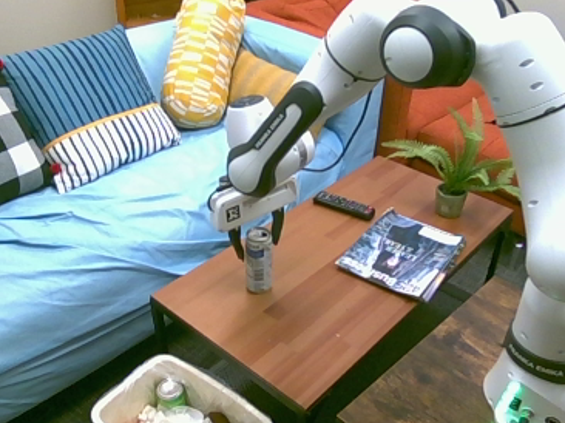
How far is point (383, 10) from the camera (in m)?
0.831
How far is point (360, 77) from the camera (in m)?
0.905
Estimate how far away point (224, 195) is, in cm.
119.9
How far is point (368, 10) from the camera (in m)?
0.842
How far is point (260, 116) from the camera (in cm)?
110.9
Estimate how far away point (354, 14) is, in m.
0.862
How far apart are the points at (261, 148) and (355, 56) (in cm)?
22.0
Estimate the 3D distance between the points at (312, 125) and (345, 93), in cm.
7.2
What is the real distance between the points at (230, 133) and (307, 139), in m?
0.146
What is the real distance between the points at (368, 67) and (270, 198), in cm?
43.3
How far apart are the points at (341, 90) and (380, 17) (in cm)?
12.5
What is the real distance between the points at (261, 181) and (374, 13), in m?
0.331
